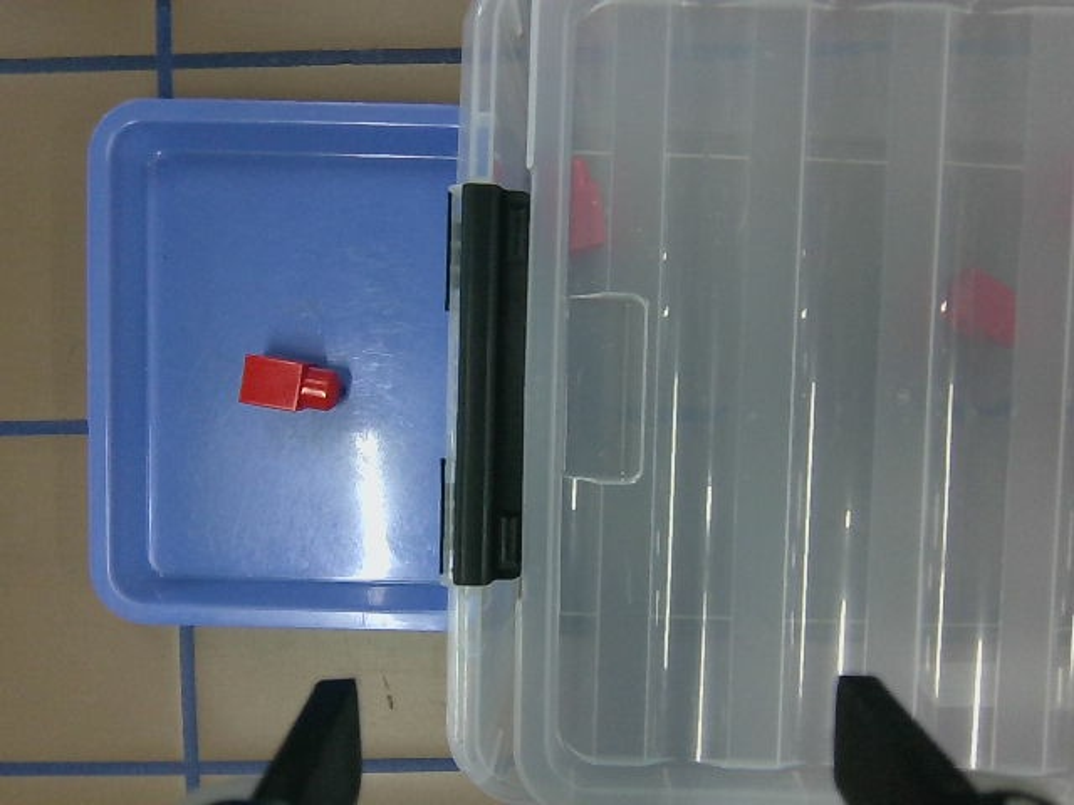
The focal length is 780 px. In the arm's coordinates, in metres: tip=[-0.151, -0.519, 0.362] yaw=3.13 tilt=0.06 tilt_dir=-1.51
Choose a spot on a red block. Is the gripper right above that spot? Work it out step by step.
Red block: at (277, 384)
Where the gripper would land: (562, 466)
Offset right in the image ≈ -0.180 m
Offset up in the image ≈ 0.056 m
Image right, in the arm's axes = (cos(yaw), sin(yaw)) = (cos(3.13), sin(3.13)) = (-1.000, 0.012)
Image up, in the arm's axes = (-sin(yaw), cos(yaw)) = (-0.012, -1.000)
Move = offset right · image right + offset up · image up = -0.180 · (-1.000, 0.012) + 0.056 · (-0.012, -1.000) = (0.179, -0.058) m
New position = tip + move = (-0.151, -0.519) + (0.179, -0.058) = (0.028, -0.577) m
Distance to move = √(0.179² + (-0.058)²) = 0.188 m
Lined up (within 0.02 m)? 0.188 ≥ 0.02, so no
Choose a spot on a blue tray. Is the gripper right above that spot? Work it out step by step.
Blue tray: at (259, 227)
Where the gripper would land: (562, 466)
Offset right in the image ≈ -0.200 m
Offset up in the image ≈ 0.160 m
Image right, in the arm's axes = (cos(yaw), sin(yaw)) = (cos(3.13), sin(3.13)) = (-1.000, 0.012)
Image up, in the arm's axes = (-sin(yaw), cos(yaw)) = (-0.012, -1.000)
Move = offset right · image right + offset up · image up = -0.200 · (-1.000, 0.012) + 0.160 · (-0.012, -1.000) = (0.198, -0.162) m
New position = tip + move = (-0.151, -0.519) + (0.198, -0.162) = (0.047, -0.681) m
Distance to move = √(0.198² + (-0.162)²) = 0.256 m
Lined up (within 0.02 m)? 0.256 ≥ 0.02, so no
